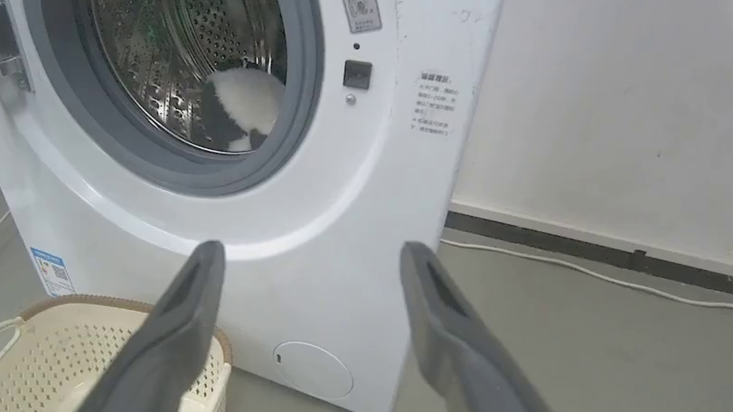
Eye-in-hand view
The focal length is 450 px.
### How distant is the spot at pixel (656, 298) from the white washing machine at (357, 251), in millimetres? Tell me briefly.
Roughly 752 millimetres in a straight line.

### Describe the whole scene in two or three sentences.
A white front-loading washing machine stands on a grey floor with its drum open to view and something black and white inside. A cream perforated basket sits in front of it, and a white cable runs along the floor by a pale wall. Two grey gripper fingers reach in from the bottom of the view.

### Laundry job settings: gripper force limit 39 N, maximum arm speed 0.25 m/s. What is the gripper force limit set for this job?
39 N

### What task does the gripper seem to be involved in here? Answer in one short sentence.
It seems to be moving laundry between a washing machine and a basket.

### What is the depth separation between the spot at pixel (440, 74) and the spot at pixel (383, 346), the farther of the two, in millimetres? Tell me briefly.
Approximately 171 millimetres.

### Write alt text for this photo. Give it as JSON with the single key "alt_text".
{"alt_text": "Two grey gripper fingers in front of a white front-loading washing machine, with a cream basket on the floor"}

